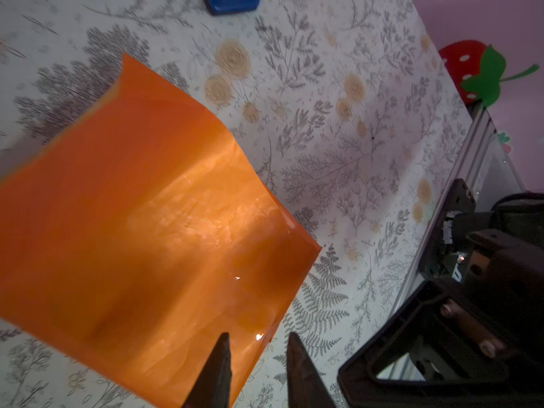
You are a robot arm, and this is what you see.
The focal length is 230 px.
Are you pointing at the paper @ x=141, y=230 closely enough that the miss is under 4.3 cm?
No.
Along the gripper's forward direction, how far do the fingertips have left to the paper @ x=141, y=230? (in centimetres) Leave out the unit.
4.8
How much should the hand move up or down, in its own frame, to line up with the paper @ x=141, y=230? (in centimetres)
2.4 up
